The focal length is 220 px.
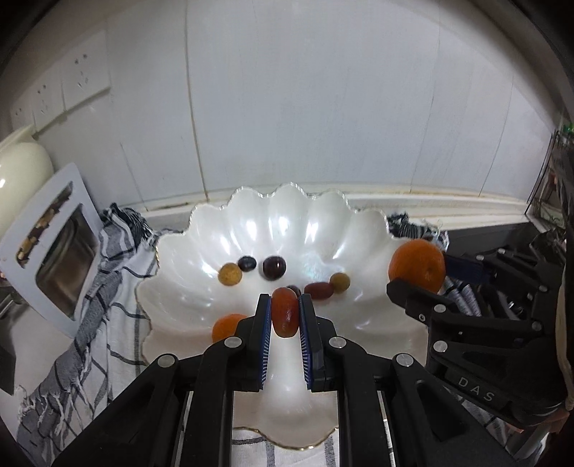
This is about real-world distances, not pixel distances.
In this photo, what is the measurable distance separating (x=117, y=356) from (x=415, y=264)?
29.7cm

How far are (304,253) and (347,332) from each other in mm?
116

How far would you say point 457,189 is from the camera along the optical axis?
353 mm

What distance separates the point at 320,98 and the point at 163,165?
222 mm

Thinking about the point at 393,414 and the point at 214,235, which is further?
the point at 214,235

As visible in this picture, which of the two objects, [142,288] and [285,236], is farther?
[285,236]

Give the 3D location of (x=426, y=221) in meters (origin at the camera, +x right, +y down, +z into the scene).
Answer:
(0.273, -0.044, 0.360)

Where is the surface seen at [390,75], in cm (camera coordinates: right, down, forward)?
(13.8, -22.0, 20.0)

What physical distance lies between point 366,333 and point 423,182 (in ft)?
0.966

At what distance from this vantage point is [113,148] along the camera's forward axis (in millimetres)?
213

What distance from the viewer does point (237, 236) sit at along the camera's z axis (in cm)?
27.1

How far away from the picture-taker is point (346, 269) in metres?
0.265

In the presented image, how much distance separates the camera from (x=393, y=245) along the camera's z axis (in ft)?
0.777

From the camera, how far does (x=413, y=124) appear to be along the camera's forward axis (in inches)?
9.99

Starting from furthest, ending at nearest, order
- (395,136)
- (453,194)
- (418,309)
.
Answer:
(453,194) > (395,136) > (418,309)

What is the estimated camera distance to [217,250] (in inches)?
10.05

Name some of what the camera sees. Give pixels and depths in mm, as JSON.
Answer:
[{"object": "white scalloped bowl", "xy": [287, 230], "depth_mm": 291}, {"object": "red oblong grape", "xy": [284, 316], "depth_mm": 112}, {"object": "small orange fruit", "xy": [224, 325], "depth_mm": 172}, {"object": "checked cloth", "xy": [100, 287], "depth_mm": 209}]

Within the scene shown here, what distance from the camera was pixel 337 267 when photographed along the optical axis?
26.9cm
